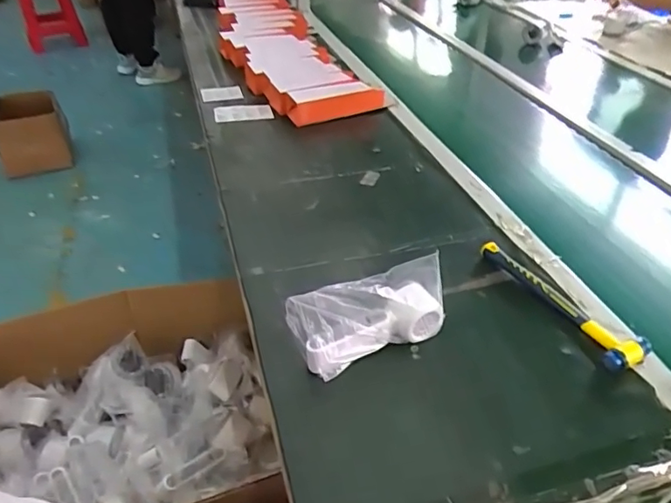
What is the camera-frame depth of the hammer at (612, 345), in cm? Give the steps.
Edges: (480, 254), (644, 359)
Actual span parallel to the image plane ≈ 24.9 cm
Span in pixels = √((644 - 480)² + (359 - 254)²) = 195 px
Focal length ≈ 540 px
Depth = focal length · actual span / span in pixels = 540 · 24.9 / 195 = 69.0 cm
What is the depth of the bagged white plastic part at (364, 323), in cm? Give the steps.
Edges: (288, 327), (441, 279)
Actual span parallel to the image plane ≈ 18.7 cm
Span in pixels = √((441 - 288)² + (327 - 279)²) = 160 px
Depth = focal length · actual span / span in pixels = 540 · 18.7 / 160 = 63.1 cm
